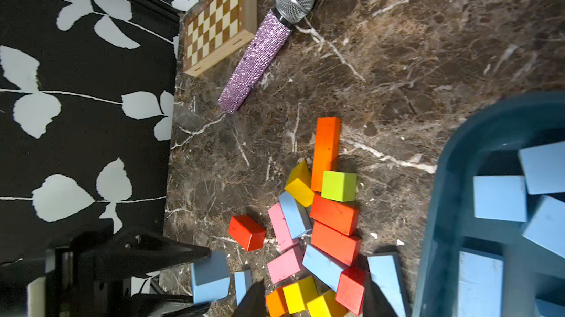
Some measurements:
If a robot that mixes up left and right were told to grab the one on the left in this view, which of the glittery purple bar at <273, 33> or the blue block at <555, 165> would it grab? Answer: the blue block
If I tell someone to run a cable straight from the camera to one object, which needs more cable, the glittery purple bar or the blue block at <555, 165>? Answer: the glittery purple bar
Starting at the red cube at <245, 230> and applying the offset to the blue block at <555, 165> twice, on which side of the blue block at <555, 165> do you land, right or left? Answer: right
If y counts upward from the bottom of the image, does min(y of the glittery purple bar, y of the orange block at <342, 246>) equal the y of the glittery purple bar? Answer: no
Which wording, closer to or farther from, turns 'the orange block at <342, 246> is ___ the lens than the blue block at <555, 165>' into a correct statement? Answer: farther from
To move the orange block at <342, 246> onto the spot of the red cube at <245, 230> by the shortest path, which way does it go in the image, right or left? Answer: left
